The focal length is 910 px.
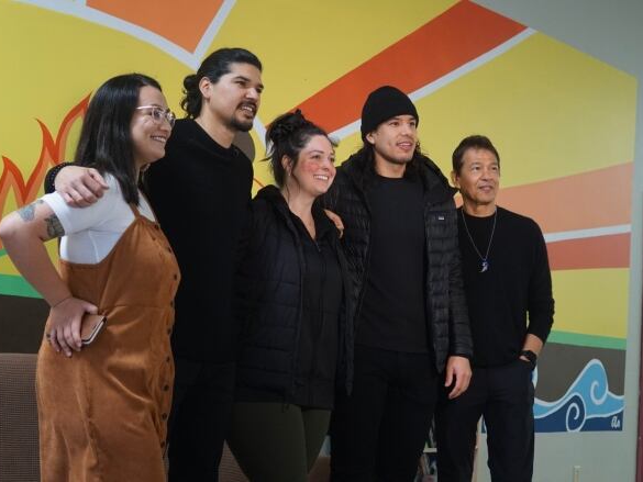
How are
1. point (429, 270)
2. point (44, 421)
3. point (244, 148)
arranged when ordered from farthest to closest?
point (244, 148) > point (429, 270) > point (44, 421)

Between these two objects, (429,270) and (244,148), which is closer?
(429,270)

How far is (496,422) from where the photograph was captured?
3.15 meters

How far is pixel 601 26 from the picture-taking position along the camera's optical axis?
5610 millimetres

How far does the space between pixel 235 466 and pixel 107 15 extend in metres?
1.59

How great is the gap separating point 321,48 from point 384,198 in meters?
1.28

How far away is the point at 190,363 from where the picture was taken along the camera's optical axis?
213 centimetres

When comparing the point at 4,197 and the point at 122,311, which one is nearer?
the point at 122,311

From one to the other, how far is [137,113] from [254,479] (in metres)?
0.97

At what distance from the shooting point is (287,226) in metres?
2.44

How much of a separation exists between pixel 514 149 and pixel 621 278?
53.1 inches

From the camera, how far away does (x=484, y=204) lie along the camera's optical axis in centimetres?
327

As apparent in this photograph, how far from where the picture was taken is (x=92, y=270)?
182cm

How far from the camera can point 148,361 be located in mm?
1820

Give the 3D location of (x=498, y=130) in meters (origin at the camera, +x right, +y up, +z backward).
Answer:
(0.95, 0.59, -4.82)

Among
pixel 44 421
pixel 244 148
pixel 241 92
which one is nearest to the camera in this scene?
pixel 44 421

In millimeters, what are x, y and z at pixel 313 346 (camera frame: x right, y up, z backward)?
(-20, -276, -2382)

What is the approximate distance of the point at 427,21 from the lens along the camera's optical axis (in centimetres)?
441

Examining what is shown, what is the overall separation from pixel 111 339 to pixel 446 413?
156 cm

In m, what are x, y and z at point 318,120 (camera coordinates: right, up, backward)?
(-0.01, 0.51, -3.86)

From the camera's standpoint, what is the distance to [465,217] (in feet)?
10.8

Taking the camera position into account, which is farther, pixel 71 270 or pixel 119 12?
pixel 119 12

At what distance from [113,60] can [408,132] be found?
1.05m
